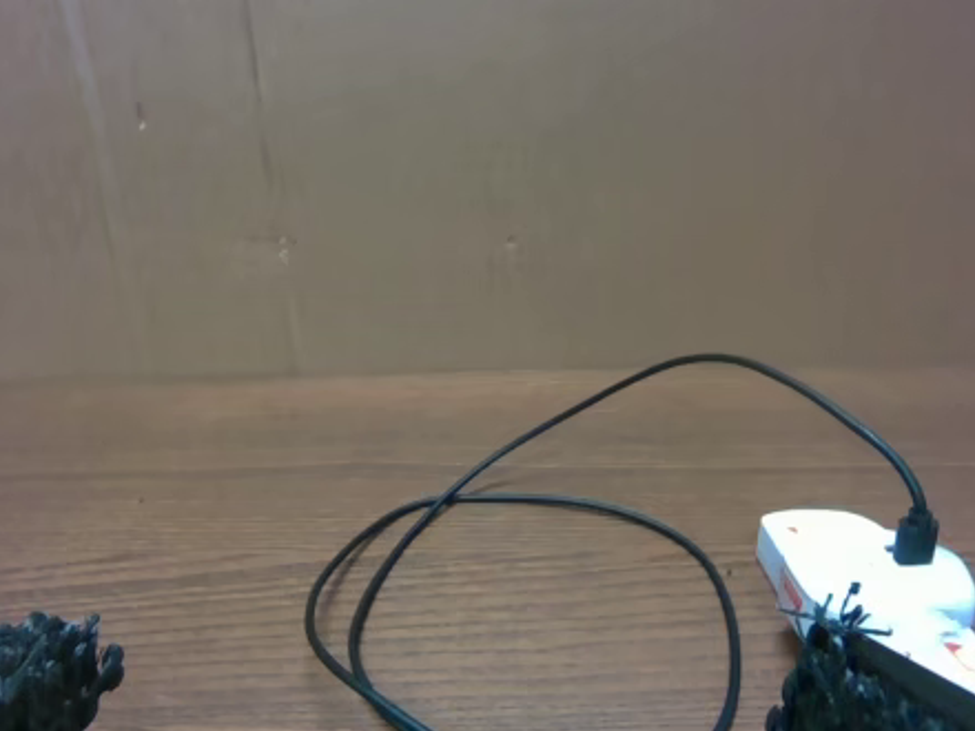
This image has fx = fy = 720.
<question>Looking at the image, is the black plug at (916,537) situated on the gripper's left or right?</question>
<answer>Right</answer>
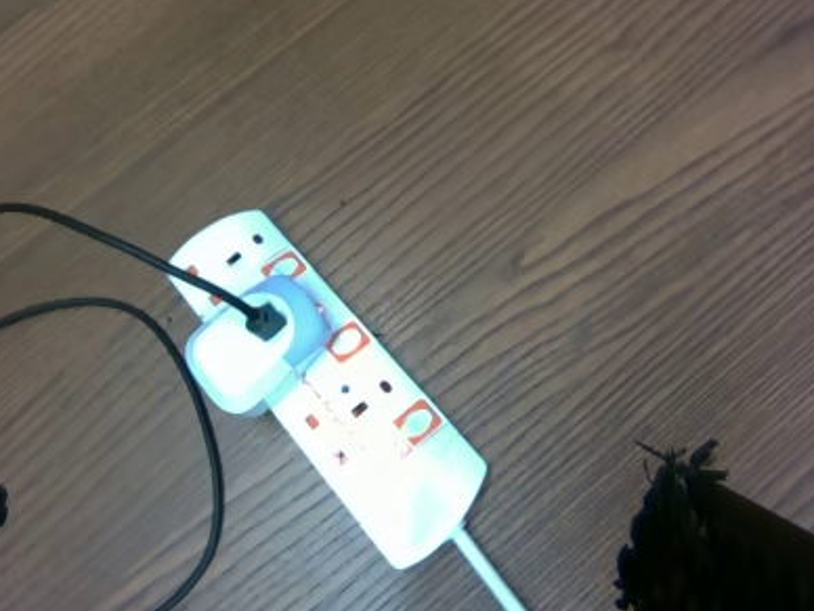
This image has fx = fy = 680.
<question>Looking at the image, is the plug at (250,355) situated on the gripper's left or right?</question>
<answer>Left</answer>
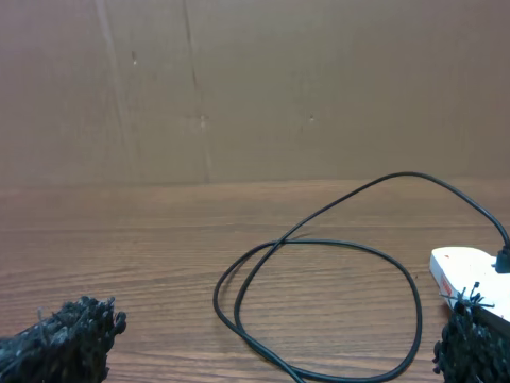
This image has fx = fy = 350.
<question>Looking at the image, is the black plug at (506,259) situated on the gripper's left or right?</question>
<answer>Right</answer>
